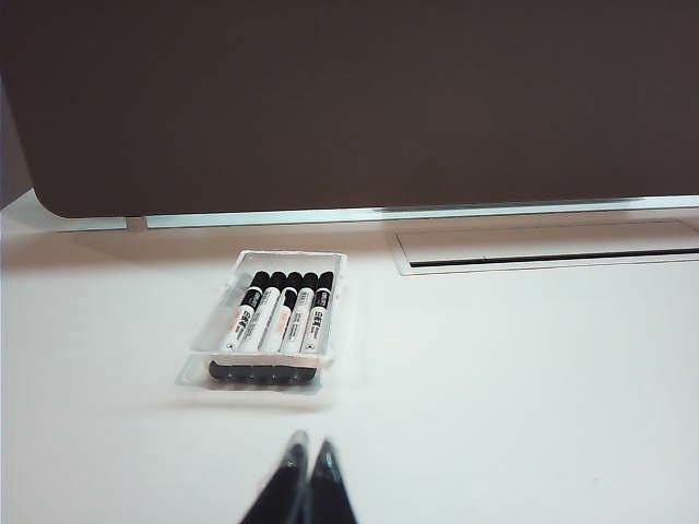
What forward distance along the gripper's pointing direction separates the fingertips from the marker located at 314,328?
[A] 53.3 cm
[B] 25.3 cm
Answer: B
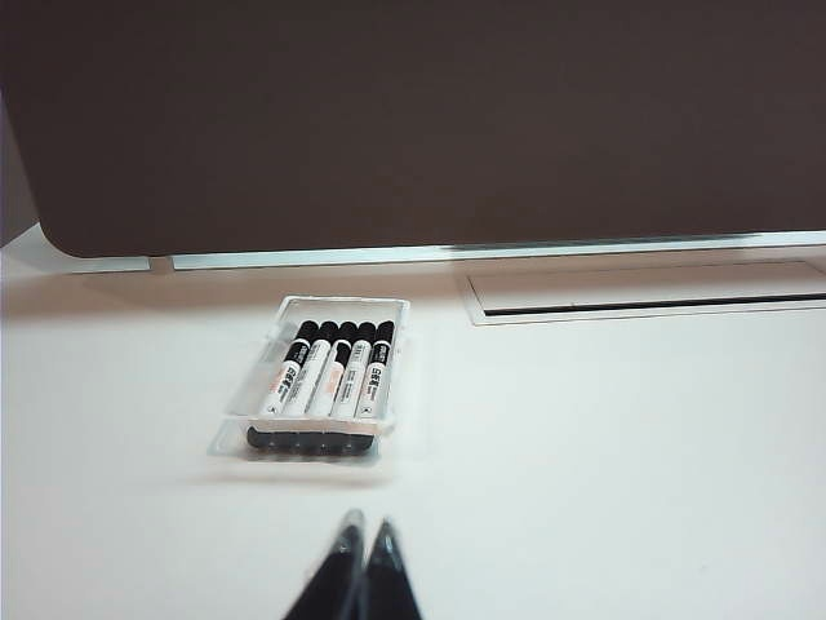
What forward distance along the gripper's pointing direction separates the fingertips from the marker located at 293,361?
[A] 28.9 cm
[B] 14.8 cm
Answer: A
